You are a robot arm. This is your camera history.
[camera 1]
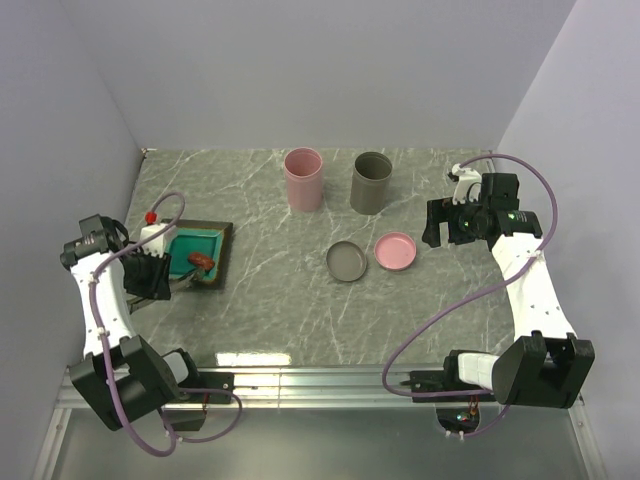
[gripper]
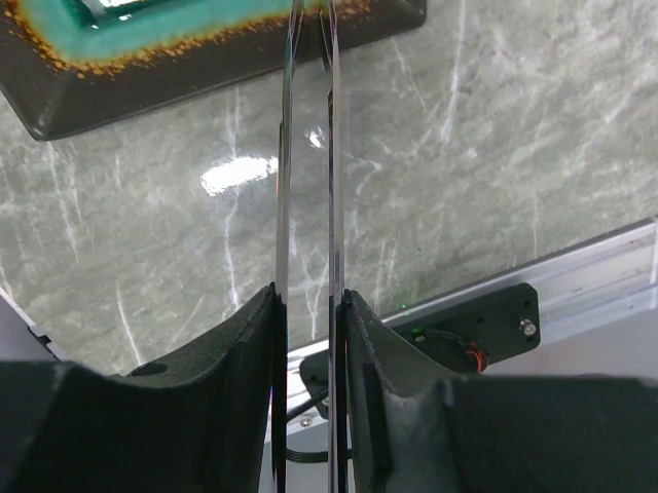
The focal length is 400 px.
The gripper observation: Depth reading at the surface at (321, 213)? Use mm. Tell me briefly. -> Its depth is about 271 mm.
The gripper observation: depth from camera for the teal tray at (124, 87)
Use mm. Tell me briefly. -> The teal tray at (124, 87) sits about 199 mm away.
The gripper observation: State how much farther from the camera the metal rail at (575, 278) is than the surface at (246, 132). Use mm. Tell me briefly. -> Estimated 87 mm.
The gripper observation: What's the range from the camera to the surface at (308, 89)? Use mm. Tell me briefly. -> Approximately 233 mm.
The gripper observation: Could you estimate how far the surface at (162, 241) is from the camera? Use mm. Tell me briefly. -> It's about 265 mm away.
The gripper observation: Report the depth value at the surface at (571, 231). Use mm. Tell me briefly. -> 307 mm or so.
